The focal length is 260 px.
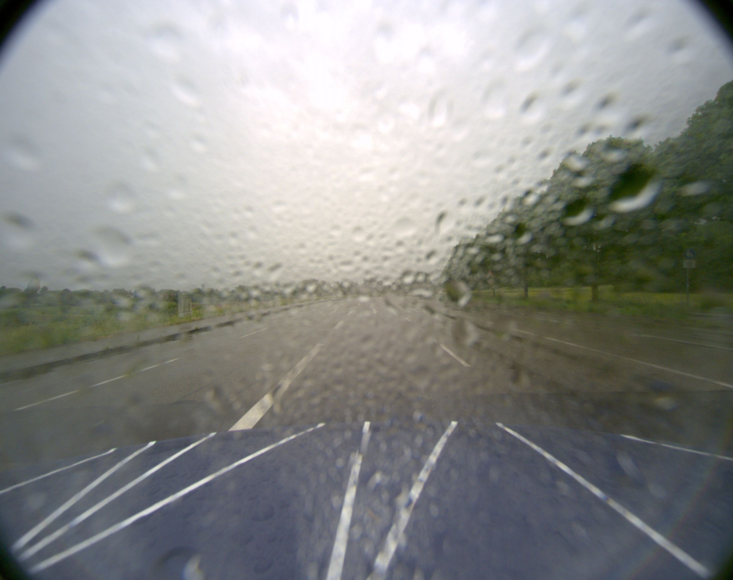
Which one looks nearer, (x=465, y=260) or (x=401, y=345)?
(x=401, y=345)

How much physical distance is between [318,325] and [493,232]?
1030 inches

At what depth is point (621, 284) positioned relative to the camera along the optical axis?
1954 inches

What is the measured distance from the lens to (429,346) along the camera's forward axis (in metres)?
7.54

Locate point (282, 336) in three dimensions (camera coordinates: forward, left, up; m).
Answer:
(10.22, 3.39, -1.73)

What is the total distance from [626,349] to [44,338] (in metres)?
19.1

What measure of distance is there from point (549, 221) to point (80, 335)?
86.5ft

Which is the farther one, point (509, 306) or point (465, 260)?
point (465, 260)

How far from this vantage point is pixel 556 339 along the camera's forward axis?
818 cm

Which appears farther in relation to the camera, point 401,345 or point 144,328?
point 144,328

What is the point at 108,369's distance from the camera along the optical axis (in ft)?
21.9

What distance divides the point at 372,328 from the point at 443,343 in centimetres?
398

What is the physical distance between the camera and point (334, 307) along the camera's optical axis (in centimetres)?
2557

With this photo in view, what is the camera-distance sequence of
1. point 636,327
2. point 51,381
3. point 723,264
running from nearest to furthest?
point 51,381 < point 636,327 < point 723,264

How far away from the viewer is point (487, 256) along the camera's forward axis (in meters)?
30.1

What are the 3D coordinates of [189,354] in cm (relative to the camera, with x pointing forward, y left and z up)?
(801, 556, -190)

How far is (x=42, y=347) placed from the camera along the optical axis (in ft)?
26.8

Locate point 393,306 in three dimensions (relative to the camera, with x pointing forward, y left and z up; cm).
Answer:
(2491, -248, -132)

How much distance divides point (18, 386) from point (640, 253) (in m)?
31.7

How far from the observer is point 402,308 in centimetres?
2203

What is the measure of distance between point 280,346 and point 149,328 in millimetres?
8333

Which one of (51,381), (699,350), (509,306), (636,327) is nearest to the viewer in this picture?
(51,381)

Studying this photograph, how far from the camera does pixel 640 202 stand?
12996 millimetres
